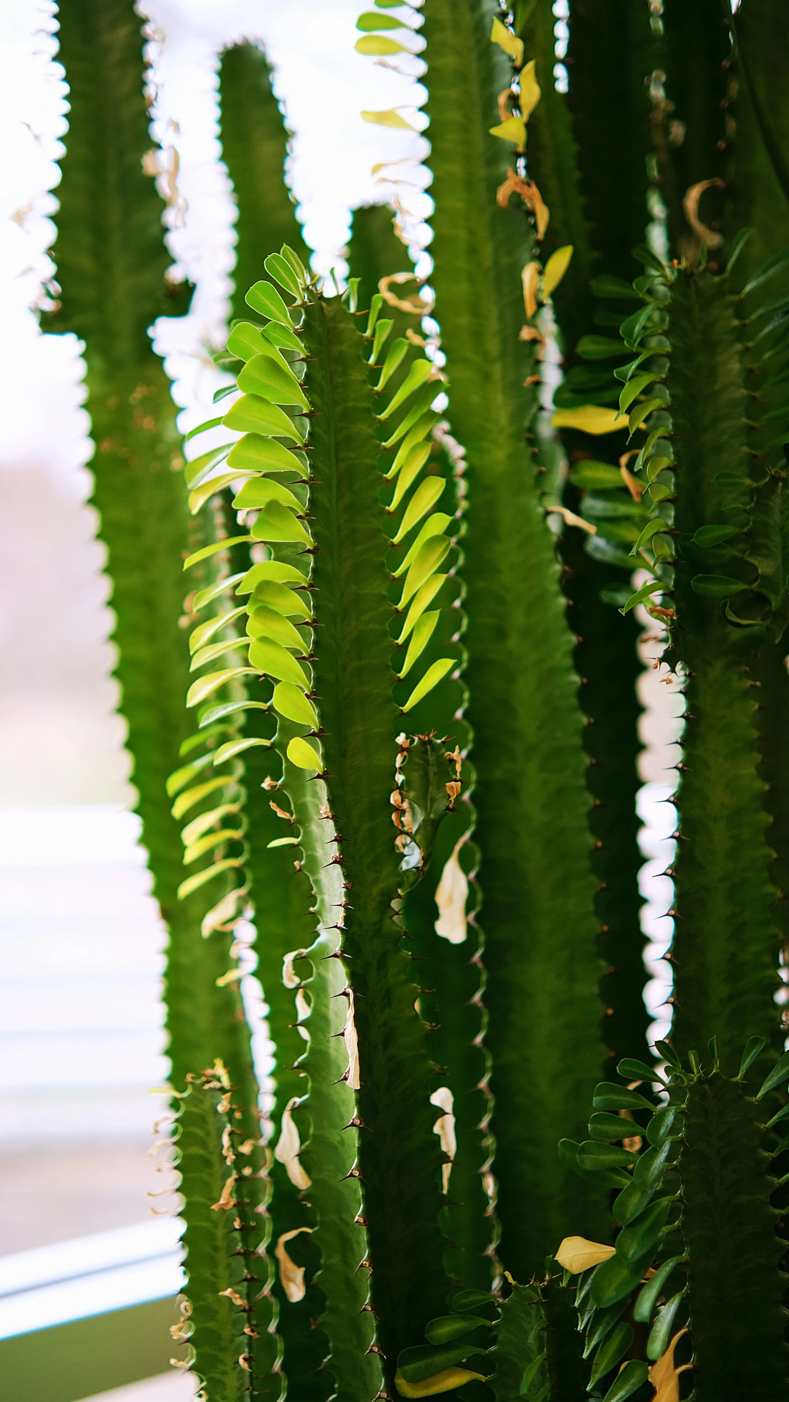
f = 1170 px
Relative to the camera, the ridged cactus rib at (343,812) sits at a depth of 17.7 inches.
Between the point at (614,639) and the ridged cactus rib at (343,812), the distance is 7.1 inches.
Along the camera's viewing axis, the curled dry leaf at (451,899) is 21.1 inches out.
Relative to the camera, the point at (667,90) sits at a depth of 22.4 inches.
